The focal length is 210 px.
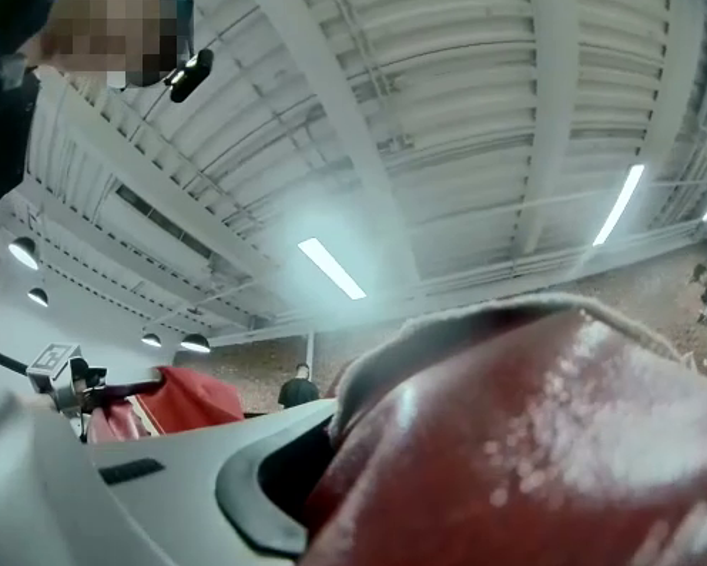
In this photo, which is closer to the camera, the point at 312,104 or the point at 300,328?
the point at 312,104

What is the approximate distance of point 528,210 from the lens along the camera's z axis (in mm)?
2003

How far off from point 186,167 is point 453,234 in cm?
307.0

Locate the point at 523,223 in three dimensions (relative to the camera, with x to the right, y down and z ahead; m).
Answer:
(2.076, -0.758, 2.188)

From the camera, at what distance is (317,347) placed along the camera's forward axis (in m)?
3.62

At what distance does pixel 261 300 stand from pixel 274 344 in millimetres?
902

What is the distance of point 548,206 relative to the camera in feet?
5.65

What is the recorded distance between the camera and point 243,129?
1443 millimetres

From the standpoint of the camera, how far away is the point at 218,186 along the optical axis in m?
1.87

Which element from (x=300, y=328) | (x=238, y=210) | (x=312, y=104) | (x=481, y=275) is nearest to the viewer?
(x=312, y=104)

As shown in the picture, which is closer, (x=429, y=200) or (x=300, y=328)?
(x=429, y=200)

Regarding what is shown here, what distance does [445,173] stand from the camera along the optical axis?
187.3cm

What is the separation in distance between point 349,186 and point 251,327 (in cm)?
345.0

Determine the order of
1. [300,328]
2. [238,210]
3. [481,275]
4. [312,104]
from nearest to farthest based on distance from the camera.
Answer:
[312,104]
[238,210]
[481,275]
[300,328]

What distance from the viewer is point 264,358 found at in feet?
12.41

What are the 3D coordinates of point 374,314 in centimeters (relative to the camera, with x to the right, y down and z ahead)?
(34.0, 51.5, 348.9)

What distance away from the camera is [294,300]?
357.4cm

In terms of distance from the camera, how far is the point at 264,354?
12.583ft

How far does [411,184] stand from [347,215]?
0.76 metres

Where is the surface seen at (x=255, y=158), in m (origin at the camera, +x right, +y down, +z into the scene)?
(-0.864, -1.110, 1.687)

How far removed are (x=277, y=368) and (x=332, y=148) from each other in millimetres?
3504

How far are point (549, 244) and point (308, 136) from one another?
3.42 meters

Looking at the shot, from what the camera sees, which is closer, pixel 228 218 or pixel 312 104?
pixel 312 104
